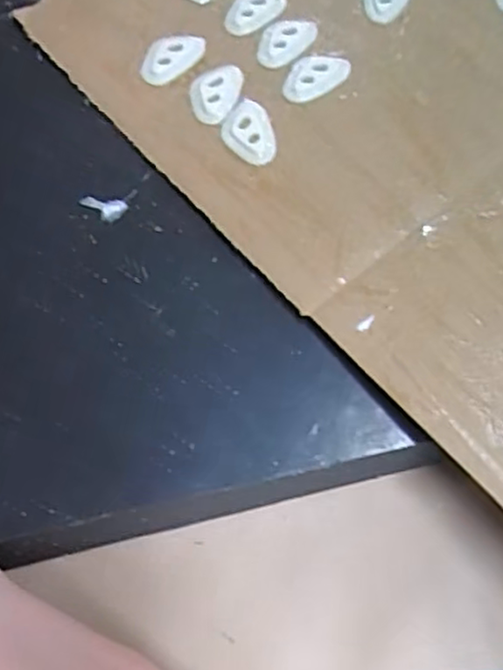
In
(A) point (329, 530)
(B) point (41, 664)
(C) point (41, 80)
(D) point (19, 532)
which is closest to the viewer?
(B) point (41, 664)

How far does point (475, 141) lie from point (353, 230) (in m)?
0.053

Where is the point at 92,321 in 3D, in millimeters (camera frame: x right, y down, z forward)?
(-48, -4, 213)

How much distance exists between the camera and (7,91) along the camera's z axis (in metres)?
0.252

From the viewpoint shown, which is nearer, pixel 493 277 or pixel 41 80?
pixel 493 277

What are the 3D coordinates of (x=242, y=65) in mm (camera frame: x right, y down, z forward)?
(-3, -96, 245)

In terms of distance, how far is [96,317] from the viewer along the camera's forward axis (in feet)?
0.700

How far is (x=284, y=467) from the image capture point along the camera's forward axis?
194 millimetres

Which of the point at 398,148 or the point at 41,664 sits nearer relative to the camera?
the point at 41,664

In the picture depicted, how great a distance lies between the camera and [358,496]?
8.40 inches

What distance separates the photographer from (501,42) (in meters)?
0.243

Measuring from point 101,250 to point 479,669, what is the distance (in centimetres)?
16.9

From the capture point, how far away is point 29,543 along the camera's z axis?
0.638ft

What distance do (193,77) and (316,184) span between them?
0.063 m

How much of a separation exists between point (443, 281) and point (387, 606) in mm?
99

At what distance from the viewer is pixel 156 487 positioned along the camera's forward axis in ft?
0.633

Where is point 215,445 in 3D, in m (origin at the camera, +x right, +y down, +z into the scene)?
(-0.010, 0.032, 0.197)

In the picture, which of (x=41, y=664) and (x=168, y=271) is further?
(x=168, y=271)

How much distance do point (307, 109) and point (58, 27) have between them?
0.318 feet

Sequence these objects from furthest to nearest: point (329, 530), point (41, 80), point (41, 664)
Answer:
point (41, 80) → point (329, 530) → point (41, 664)

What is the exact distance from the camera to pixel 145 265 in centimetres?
21.9

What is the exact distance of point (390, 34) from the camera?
247 mm
